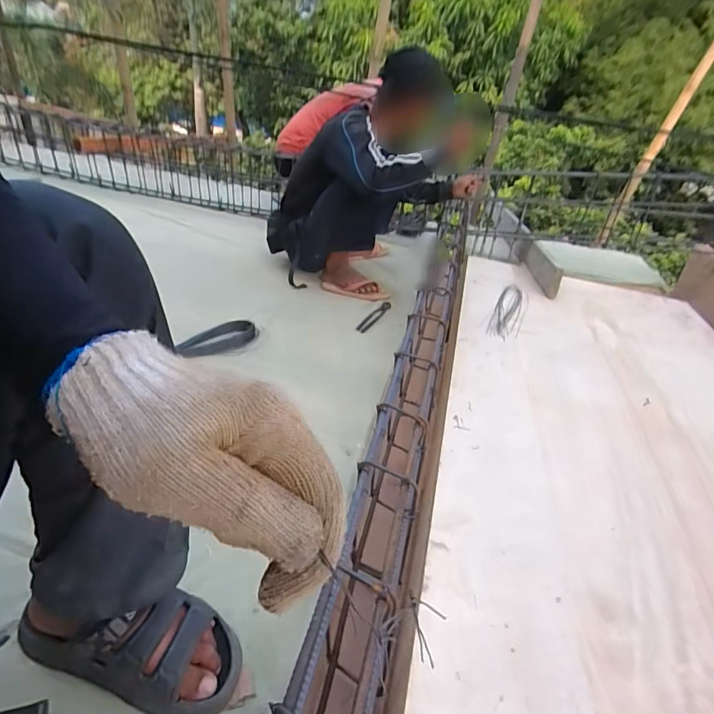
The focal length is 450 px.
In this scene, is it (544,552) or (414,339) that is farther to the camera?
(414,339)

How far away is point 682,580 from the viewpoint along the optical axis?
28.39 inches

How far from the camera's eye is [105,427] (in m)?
0.186

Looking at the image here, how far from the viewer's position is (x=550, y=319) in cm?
160.3

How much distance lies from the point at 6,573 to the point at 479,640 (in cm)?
63.3

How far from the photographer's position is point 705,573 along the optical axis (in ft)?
2.432

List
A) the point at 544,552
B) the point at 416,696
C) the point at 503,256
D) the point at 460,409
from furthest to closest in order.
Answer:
the point at 503,256
the point at 460,409
the point at 544,552
the point at 416,696

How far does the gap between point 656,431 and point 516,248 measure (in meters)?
1.349

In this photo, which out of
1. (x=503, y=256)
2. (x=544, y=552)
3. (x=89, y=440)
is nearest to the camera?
(x=89, y=440)

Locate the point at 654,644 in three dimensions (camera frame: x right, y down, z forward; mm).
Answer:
(414, 400, 625)

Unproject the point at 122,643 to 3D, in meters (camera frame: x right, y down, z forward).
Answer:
(-0.246, 0.302, 0.472)

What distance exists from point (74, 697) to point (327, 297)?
1.272 m

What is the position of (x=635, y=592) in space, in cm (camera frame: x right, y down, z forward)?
(42.6, 36.1, 68.7)

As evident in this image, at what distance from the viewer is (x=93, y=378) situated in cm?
19.4

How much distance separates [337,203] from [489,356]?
0.657 metres

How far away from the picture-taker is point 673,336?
1.664 meters

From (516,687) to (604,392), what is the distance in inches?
33.72

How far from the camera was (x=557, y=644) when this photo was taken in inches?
23.83

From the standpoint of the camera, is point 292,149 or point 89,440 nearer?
point 89,440

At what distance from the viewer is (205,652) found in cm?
50.7

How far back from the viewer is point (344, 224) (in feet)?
4.814

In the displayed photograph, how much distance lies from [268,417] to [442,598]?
1.852 feet

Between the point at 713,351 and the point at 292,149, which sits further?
the point at 292,149
